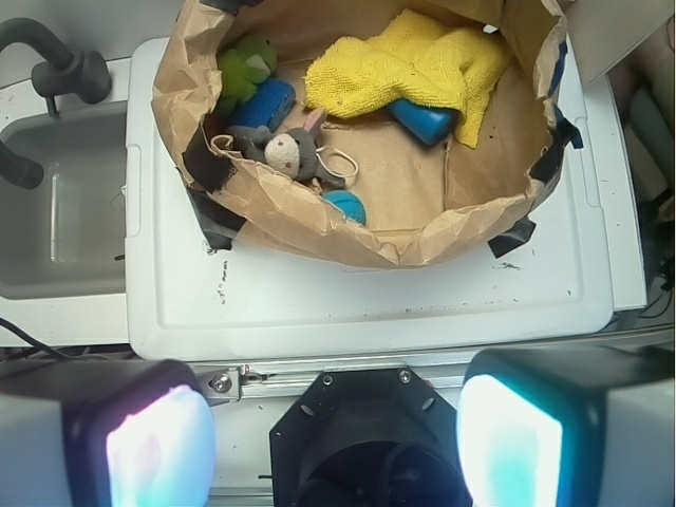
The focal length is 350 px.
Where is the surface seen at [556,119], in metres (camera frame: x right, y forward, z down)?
(0.119, 0.167, -0.070)

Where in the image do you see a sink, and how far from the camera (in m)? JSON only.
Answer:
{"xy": [58, 202], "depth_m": 0.389}

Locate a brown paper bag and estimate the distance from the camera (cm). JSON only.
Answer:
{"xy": [307, 224], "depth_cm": 16.8}

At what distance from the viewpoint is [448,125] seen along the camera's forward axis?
26.0 centimetres

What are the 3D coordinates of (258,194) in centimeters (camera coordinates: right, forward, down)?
(-3.1, 17.3, -3.2)

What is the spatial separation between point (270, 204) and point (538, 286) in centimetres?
23.7

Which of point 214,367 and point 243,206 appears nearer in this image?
point 243,206

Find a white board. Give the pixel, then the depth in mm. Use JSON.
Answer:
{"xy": [370, 306], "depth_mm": 285}

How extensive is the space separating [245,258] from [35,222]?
0.28 meters

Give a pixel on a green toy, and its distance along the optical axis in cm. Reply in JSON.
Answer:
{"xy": [244, 63], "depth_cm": 26.6}

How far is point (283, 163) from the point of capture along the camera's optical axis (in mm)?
246

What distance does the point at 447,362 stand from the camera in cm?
27.5

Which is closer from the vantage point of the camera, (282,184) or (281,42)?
(282,184)

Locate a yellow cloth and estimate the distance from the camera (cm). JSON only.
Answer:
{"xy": [407, 63], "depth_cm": 26.2}

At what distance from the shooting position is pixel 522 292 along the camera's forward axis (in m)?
0.28

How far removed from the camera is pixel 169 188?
0.30 meters

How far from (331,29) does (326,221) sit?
22.0 centimetres

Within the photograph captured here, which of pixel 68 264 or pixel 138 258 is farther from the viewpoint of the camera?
pixel 68 264

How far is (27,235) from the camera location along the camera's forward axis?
0.36 m

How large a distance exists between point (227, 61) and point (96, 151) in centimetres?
21.8

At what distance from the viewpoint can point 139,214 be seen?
0.30 metres

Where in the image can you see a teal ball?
[345,206]

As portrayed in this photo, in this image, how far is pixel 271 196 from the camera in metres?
0.17
